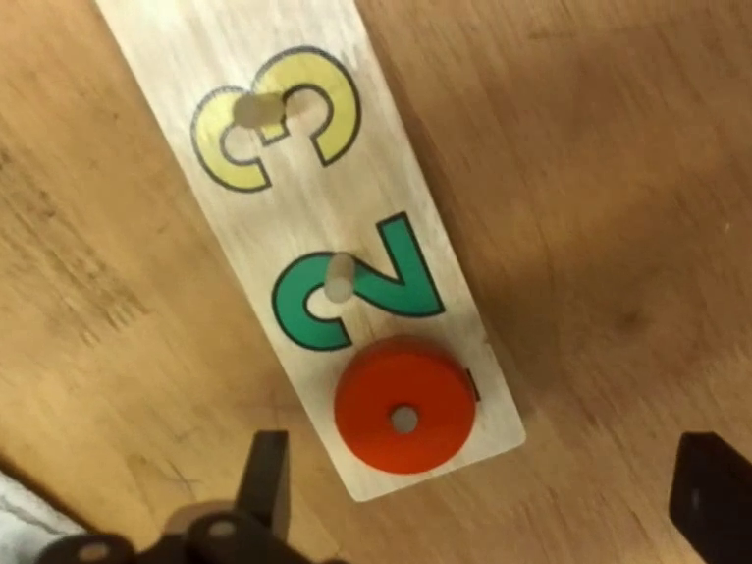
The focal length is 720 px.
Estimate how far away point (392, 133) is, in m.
0.179
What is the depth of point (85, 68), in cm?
17.9
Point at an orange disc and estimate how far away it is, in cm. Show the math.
Position in the image: (404, 406)
Edge pixels: (346, 367), (461, 446)
Apparent size = sqrt((461 - 346)^2 + (446 - 367)^2) = 140 px
Real size ≈ 3.5 cm
Distance = focal length * real size / apparent size = 720 * 3.5 / 140 = 18.0 cm
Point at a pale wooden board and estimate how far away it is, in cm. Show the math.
Position in the image: (199, 45)
Edge pixels: (229, 263), (418, 166)
Apparent size = sqrt((418 - 229)^2 + (263 - 166)^2) = 212 px
Real size ≈ 5.6 cm
Distance = focal length * real size / apparent size = 720 * 5.6 / 212 = 19.0 cm
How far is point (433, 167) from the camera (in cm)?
18.4
